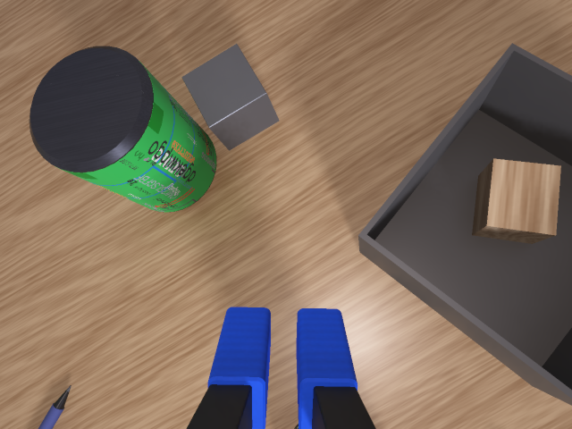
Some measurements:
How far from the camera would you say the can at x=121, y=130 is in m? Number only.
Answer: 0.220
Looking at this photo, what's the depth of the bin at x=485, y=266 in m? Number only.
Answer: 0.276
How much distance separates the camera from the block at x=517, y=201 in m? Number only.
Answer: 0.247
Guess how far the spot at x=17, y=178 is from the lens. Give it in m. Number only.
Answer: 0.358
How far is the spot at x=188, y=347 from me, looking through this camera in m? Number only.
Answer: 0.303
How far is the spot at x=561, y=178 from where the picture was taken in m? Number only.
Answer: 0.278
I'm trying to tell which is farther from the camera, the spot at x=417, y=269 or the spot at x=155, y=221.
Answer: spot at x=155, y=221
Any idea how far the block at x=517, y=201 is from the bin at x=485, y=266 in m? Number only.
Answer: 0.051
